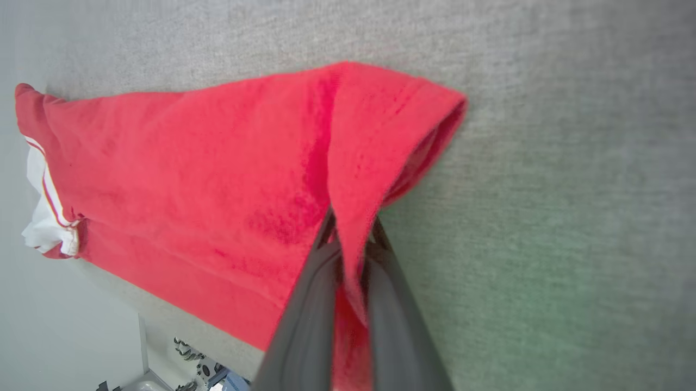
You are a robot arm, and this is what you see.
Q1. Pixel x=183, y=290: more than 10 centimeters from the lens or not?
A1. yes

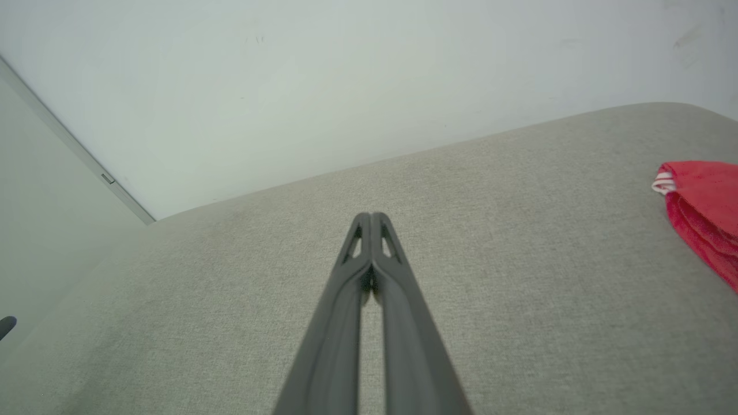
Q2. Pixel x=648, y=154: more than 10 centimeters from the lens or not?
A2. yes

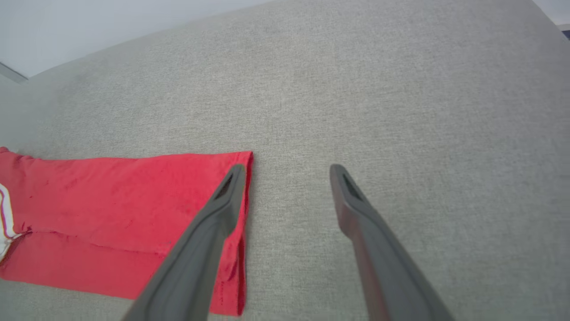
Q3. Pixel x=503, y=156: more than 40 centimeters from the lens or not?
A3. no

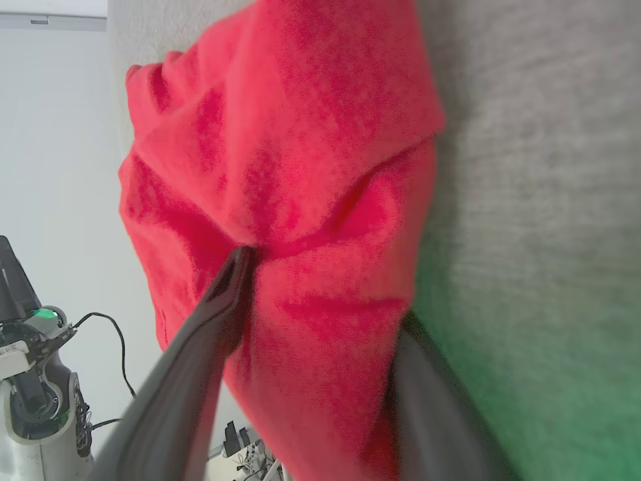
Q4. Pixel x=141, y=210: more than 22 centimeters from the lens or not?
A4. no

